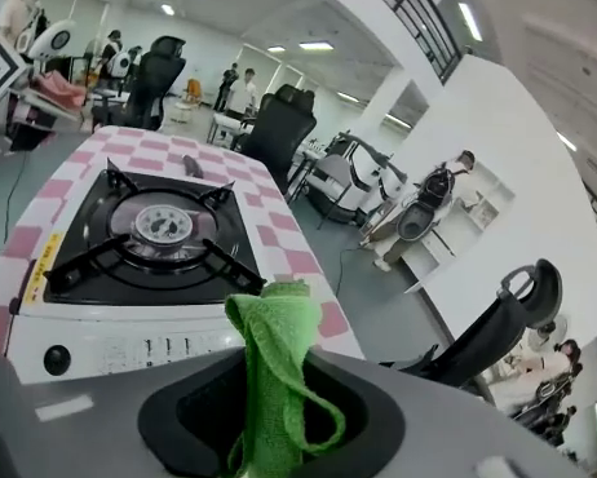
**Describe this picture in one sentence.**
A wide-angle view of a large white room shows a green cloth at a gripper in front of a portable gas stove on a pink and white checkered table, with office chairs, equipment and several people in the background.

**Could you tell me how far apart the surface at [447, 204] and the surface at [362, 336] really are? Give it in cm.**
172.2 centimeters

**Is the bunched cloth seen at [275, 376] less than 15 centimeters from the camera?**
yes

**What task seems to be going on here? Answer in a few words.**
Possibly wiping down a stove

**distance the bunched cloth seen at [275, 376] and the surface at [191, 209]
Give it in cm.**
23.6 centimeters

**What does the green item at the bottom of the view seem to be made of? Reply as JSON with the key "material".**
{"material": "fabric"}

